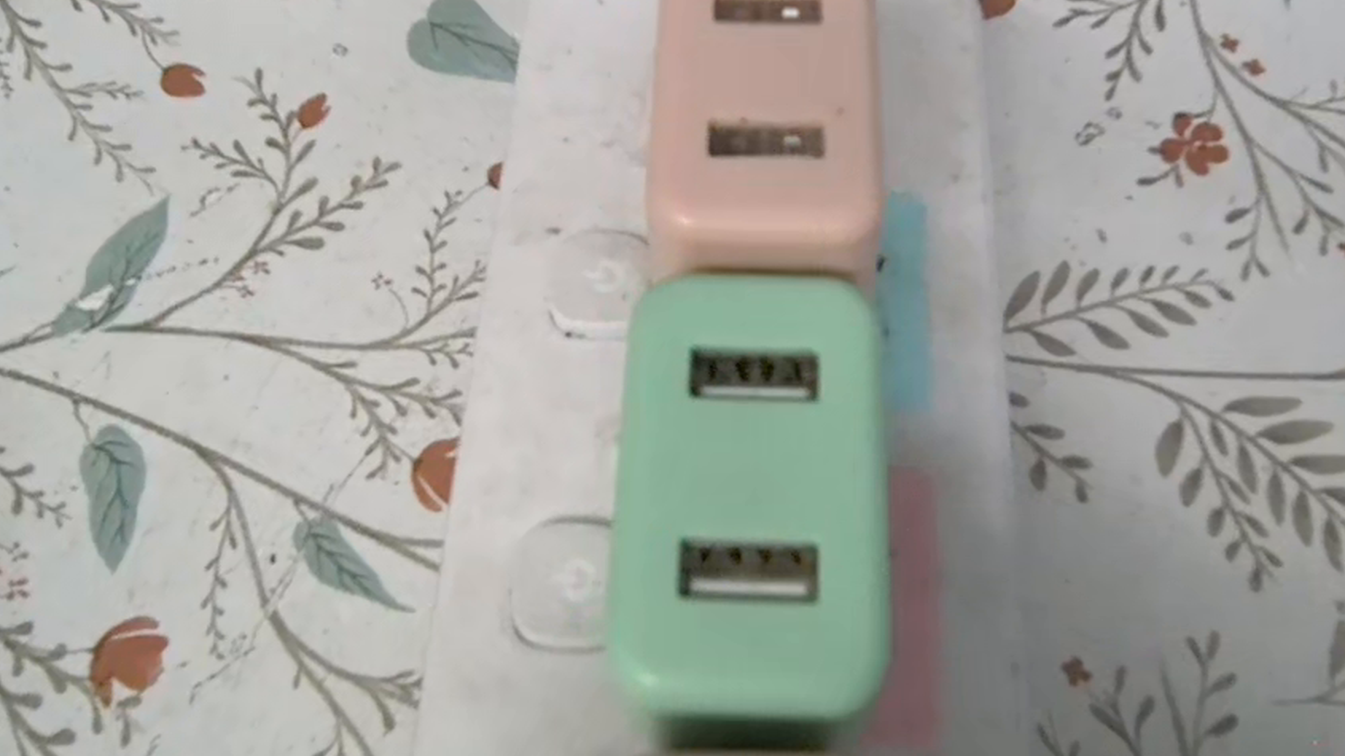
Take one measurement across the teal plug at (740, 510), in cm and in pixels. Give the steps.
True size ≈ 2.5 cm
Edges: (615, 510), (885, 510)
Size in the image = 885 - 615 = 270 px
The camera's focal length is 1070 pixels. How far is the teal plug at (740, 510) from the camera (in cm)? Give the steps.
Depth = focal length × true size / size in the image = 1070 × 2.5 / 270 = 9.9 cm
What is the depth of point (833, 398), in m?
0.103
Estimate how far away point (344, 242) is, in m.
0.197
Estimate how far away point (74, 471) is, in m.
0.179
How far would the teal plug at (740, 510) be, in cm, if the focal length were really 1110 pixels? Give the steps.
Depth = focal length × true size / size in the image = 1110 × 2.5 / 270 = 10.3 cm
